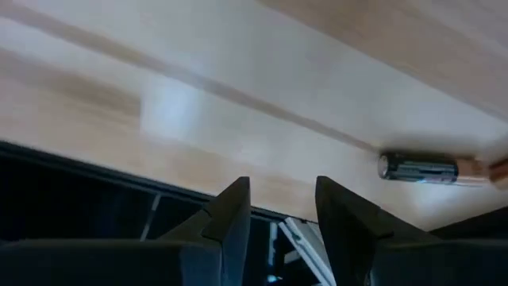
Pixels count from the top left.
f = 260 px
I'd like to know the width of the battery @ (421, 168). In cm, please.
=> 1.7
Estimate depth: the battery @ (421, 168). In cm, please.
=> 13.3
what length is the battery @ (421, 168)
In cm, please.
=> 6.0
